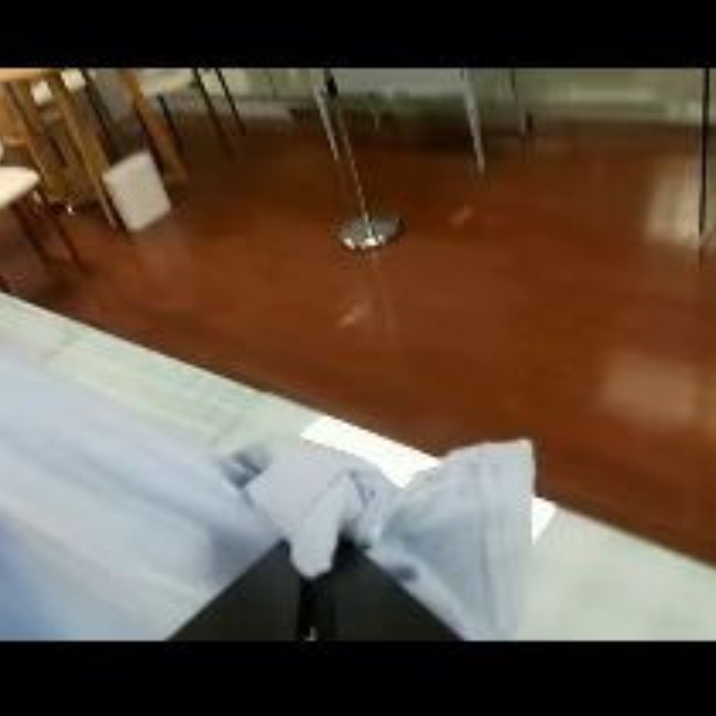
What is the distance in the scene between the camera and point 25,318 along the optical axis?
1.48 meters

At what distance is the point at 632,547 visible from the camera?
0.76 m

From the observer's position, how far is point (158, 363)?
1.25 meters

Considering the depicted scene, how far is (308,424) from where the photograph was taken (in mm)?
1041

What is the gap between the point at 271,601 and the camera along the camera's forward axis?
0.470 feet

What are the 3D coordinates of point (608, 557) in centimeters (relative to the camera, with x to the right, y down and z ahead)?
(23.9, 19.1, 75.7)

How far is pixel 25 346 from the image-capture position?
1.41 m

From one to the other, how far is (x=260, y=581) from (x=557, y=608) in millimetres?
639

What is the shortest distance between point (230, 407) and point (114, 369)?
10.78 inches

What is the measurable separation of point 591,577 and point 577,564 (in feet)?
0.06

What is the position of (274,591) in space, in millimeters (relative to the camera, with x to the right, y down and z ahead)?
(-16, 45, 149)

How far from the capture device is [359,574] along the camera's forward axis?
0.16 meters

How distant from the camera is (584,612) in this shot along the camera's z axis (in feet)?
2.37

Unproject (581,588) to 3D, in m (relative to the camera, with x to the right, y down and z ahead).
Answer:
(0.209, 0.216, 0.740)

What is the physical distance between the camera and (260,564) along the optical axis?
0.16 metres
